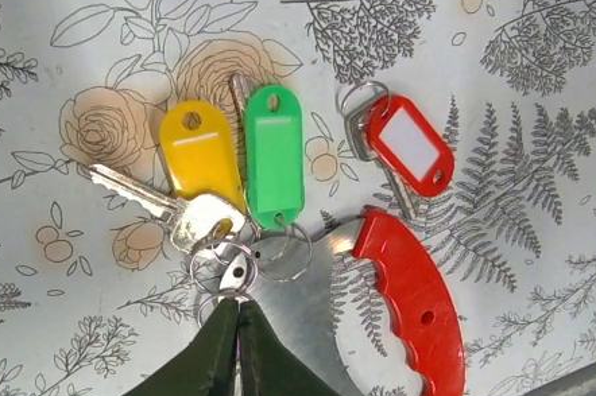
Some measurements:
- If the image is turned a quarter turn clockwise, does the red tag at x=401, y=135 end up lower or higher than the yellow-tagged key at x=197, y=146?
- lower
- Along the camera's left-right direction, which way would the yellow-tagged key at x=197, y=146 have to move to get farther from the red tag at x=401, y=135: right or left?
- left
